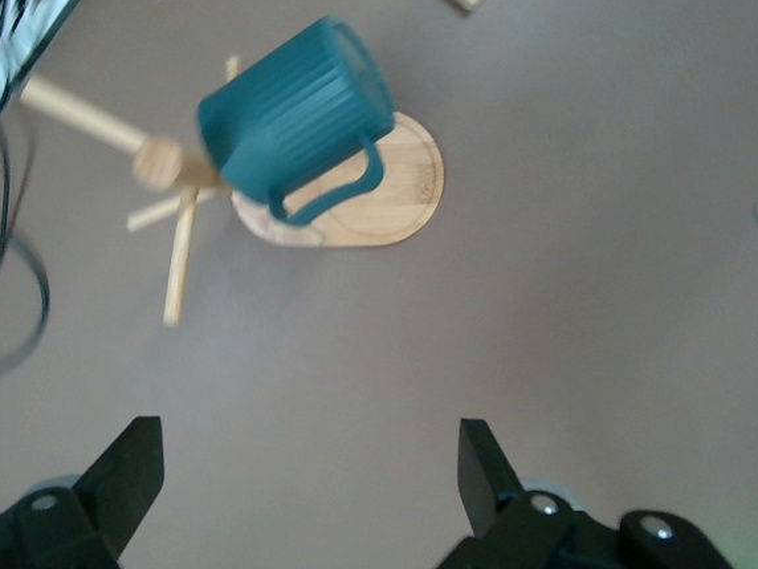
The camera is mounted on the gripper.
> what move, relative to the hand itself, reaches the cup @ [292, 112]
Left 1.8cm, up 13.1cm, forward 13.3cm.
